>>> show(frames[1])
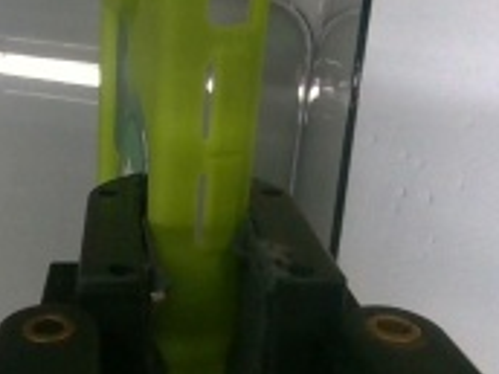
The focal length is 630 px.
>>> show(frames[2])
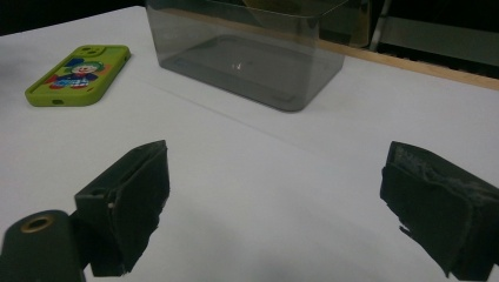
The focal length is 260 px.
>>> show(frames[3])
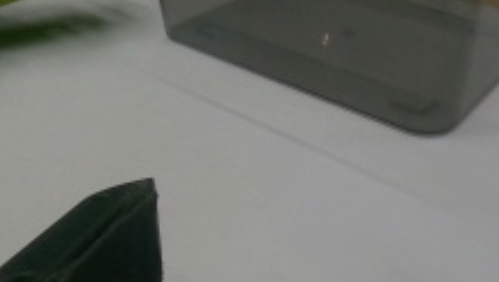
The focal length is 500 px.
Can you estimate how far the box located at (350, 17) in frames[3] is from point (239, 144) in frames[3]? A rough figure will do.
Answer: 9cm
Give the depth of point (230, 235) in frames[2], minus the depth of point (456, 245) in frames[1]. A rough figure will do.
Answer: -4cm
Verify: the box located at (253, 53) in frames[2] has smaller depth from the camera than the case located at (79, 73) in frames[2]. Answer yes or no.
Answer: yes
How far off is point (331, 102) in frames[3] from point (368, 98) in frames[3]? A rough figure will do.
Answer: 3cm
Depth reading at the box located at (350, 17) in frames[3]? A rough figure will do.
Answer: 25cm
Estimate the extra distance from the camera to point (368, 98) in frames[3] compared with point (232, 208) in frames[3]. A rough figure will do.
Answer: 4cm
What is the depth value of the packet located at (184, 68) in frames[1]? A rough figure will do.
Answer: 8cm
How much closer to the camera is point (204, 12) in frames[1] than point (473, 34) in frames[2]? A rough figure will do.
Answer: 122cm
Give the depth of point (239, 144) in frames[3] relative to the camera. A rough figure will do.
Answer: 27cm
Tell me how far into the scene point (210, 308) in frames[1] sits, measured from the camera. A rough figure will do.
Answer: 9cm
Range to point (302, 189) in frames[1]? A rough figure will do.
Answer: 21cm
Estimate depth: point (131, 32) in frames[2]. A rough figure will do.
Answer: 47cm
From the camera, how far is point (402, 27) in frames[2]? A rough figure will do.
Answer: 142cm
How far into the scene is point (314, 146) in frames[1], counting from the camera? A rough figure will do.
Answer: 21cm
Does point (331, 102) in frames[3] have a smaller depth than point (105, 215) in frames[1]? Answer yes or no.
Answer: no
